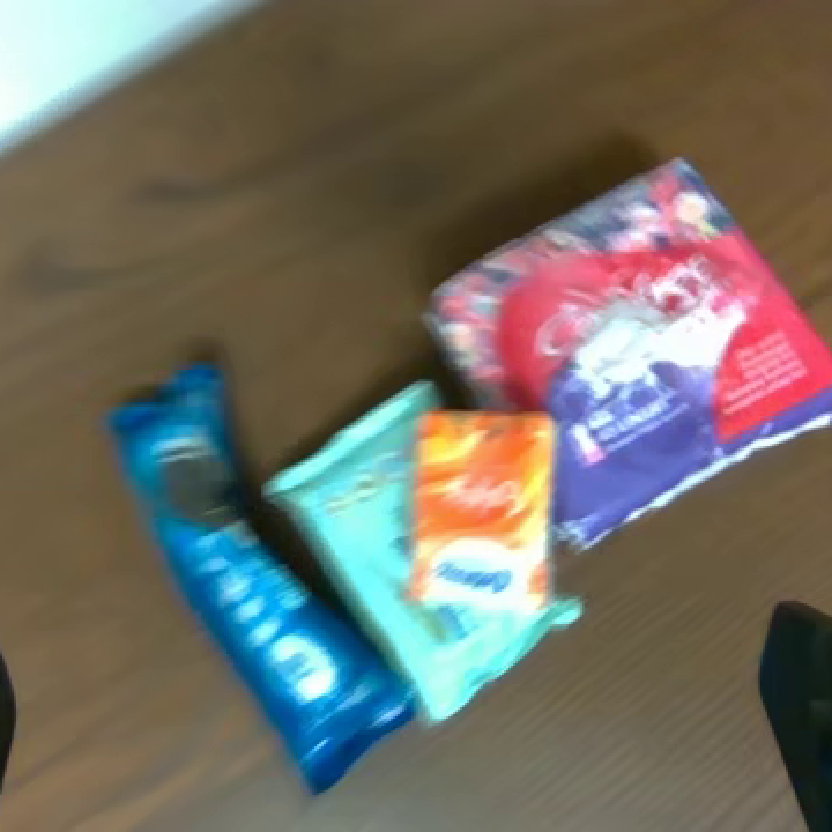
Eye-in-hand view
[request] Sideways adjustment for the pale green packet at (451, 645)? Roughly is fine.
[reply] Right 3 centimeters.
[request] Identify whether the blue packet at (333, 696) is left or right of the gripper in the image.
[reply] Left.
[request] Report the depth value at the blue packet at (333, 696). Roughly is fine.
[reply] Approximately 31 centimeters.
[request] How much further along its pointing direction must the tool tip go to reach the level of the pale green packet at (451, 645)? Roughly is fine.
[reply] Approximately 17 centimeters.
